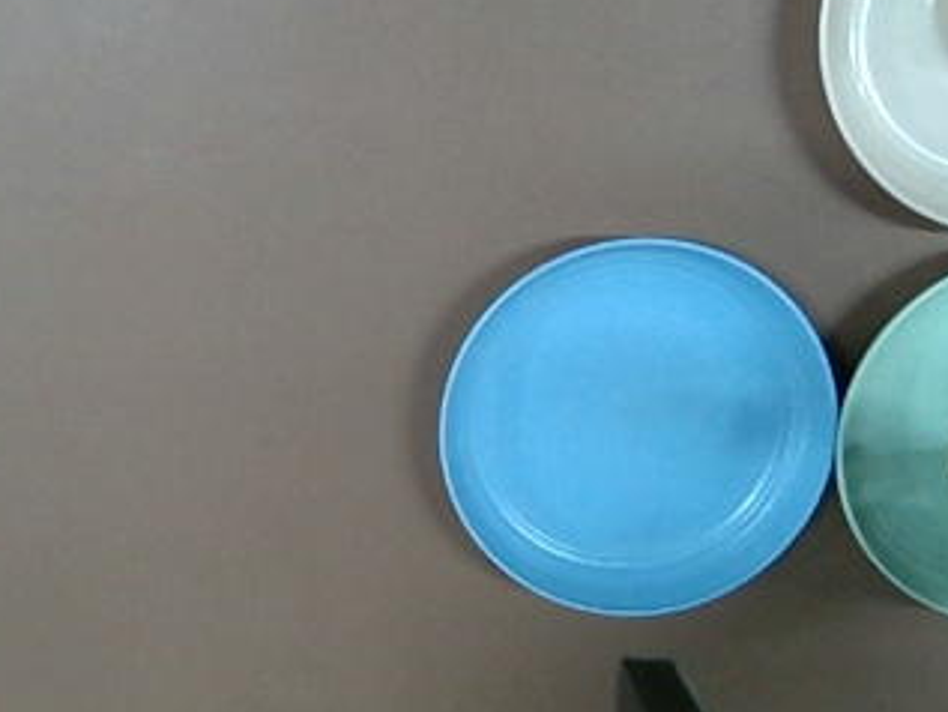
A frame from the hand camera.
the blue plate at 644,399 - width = 20 centimetres
